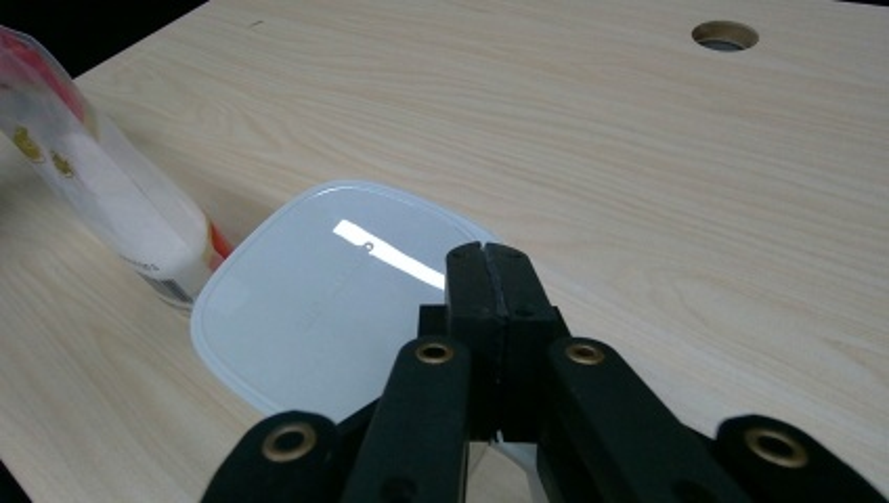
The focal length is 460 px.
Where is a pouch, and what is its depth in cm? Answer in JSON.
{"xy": [103, 198], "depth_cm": 17.8}
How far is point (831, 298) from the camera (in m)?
0.23
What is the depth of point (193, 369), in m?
0.25
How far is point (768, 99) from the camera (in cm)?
32.2
